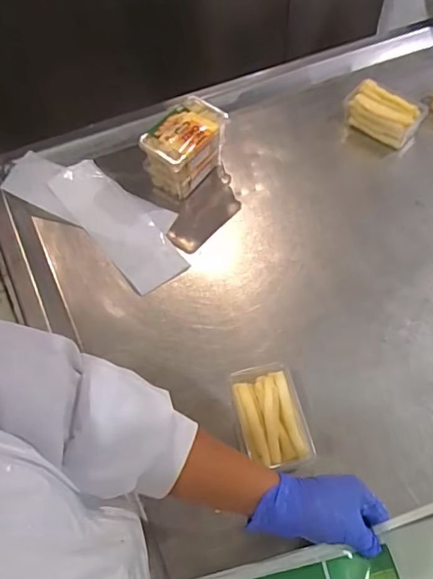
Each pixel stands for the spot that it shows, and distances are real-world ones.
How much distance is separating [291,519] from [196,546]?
13.1 cm

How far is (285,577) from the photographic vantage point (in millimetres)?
425

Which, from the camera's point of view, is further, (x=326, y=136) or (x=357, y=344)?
(x=326, y=136)

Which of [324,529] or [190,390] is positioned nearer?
[324,529]

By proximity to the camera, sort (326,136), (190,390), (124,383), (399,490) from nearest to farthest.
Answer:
(124,383) < (399,490) < (190,390) < (326,136)

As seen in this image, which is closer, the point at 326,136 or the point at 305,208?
the point at 305,208

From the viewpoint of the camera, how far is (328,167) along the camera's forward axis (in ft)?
2.565

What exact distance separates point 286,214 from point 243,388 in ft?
0.991

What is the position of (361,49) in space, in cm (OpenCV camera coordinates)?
(26.9, -43.3, 91.7)

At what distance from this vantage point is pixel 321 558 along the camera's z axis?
42.4cm

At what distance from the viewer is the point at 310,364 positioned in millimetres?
578

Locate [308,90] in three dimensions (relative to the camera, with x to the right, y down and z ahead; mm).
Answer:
(164, -338, 866)

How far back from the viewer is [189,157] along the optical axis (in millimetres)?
679

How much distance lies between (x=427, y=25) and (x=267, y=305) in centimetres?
65.2

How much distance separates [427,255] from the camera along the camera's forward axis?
0.661 metres

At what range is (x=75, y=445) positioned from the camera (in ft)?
1.182

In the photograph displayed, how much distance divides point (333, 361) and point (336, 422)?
0.076 metres

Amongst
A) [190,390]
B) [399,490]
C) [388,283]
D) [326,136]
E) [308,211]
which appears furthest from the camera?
[326,136]

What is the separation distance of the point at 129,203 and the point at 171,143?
0.354ft

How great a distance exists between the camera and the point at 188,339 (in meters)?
0.615

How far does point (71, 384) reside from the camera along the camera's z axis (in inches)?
14.23

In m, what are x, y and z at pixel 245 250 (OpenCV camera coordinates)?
(0.043, -0.051, 0.683)

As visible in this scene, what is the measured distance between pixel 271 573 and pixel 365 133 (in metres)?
0.653
